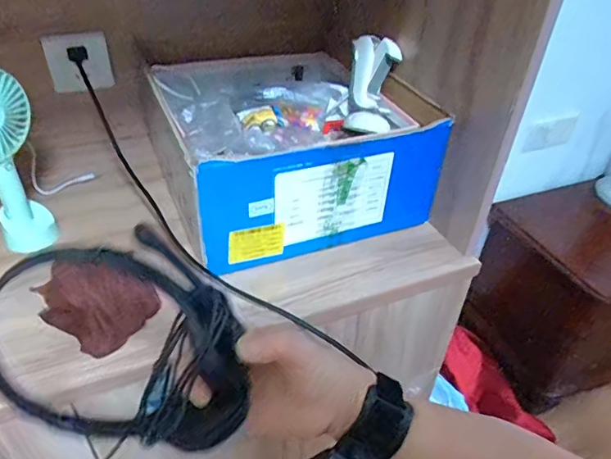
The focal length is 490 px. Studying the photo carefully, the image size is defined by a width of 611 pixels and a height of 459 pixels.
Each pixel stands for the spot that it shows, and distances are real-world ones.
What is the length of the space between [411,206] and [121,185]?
0.42 meters

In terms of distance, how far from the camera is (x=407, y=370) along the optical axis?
743 mm

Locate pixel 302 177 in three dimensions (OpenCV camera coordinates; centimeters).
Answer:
(-0.3, -5.7, 53.6)

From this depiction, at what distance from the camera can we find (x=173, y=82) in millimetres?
711

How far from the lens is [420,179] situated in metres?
0.61

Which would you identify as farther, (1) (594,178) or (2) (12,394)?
(1) (594,178)

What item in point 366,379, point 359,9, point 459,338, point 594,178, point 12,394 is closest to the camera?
point 12,394

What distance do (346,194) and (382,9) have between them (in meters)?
0.26

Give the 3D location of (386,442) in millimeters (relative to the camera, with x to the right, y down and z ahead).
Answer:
(57, 149, 341)

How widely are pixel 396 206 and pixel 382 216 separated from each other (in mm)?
22

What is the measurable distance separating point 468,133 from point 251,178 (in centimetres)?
30.3

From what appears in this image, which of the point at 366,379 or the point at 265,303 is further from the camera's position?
the point at 265,303

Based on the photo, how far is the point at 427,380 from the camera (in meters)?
0.77

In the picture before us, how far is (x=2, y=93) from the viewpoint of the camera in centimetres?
51.6

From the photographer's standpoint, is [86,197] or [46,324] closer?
[46,324]

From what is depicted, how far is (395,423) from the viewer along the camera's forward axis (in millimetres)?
343

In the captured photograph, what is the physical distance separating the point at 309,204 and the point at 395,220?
13.0 centimetres

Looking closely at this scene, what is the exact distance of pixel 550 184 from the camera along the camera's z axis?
1.61 metres

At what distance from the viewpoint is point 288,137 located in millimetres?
567

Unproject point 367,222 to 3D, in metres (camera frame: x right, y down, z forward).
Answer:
(0.078, -0.009, 0.616)

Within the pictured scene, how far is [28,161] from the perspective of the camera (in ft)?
2.23

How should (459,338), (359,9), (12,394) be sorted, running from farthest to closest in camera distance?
(459,338) → (359,9) → (12,394)

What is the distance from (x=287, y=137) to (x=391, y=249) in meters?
0.20
